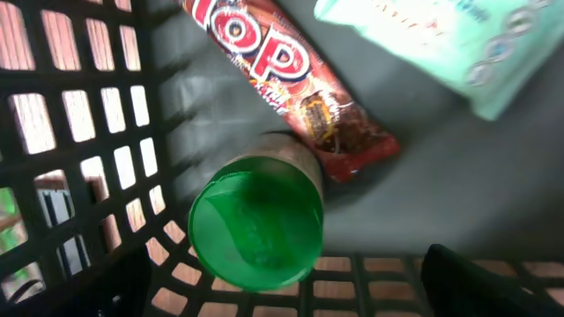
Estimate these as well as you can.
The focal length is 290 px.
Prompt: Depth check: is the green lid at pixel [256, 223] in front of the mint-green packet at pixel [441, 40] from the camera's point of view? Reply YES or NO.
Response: YES

